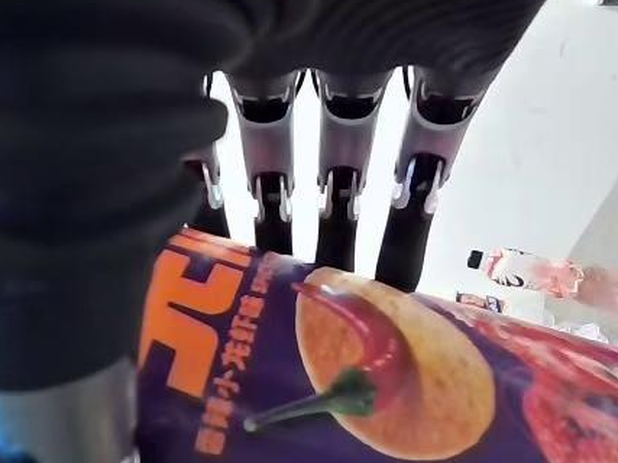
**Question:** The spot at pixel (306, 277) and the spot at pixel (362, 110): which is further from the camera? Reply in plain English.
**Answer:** Between the spot at pixel (306, 277) and the spot at pixel (362, 110), the greater distance from the camera belongs to the spot at pixel (362, 110).

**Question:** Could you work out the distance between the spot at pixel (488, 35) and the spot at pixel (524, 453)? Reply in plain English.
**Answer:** The segment joining the spot at pixel (488, 35) and the spot at pixel (524, 453) has a length of 7.4 centimeters.

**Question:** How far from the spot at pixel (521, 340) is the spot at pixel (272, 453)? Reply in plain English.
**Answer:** The estimated distance from the spot at pixel (521, 340) to the spot at pixel (272, 453) is 5.9 centimeters.

